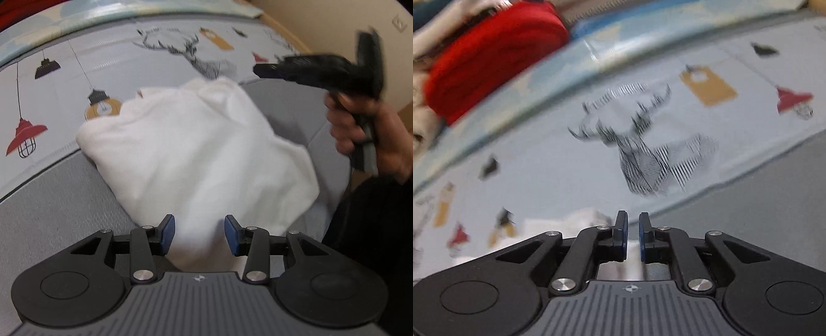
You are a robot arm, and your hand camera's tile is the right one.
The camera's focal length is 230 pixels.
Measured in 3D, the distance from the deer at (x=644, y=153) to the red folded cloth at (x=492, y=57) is 62.8 cm.
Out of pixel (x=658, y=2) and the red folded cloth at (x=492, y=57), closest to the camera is the red folded cloth at (x=492, y=57).
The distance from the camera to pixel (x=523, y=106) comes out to 52.1 cm.
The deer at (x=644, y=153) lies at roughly 29.9 cm from the camera.
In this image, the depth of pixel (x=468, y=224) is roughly 35.0 cm.
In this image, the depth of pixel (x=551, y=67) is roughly 62.0 cm.
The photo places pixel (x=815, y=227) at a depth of 15.9 cm.
